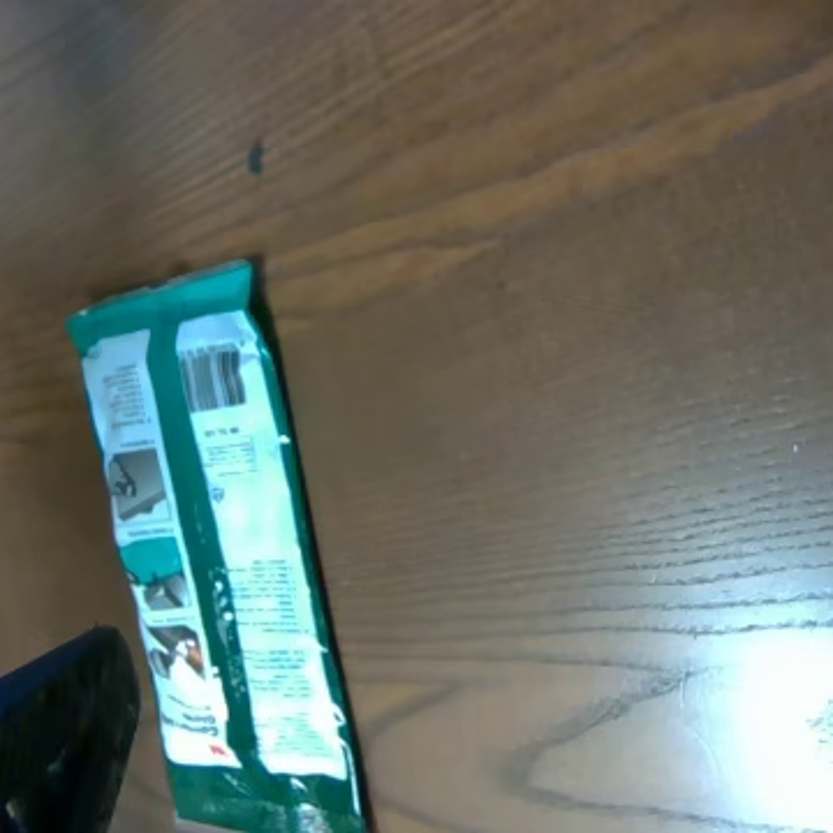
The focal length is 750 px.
1. how far left-right is the green packet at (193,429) relative to the hand
A rough figure will do.
Probably 158 mm to the left.
2. Teleop check — nudging the hand 400 mm forward, would it still be short of the green packet? Yes or no?
no
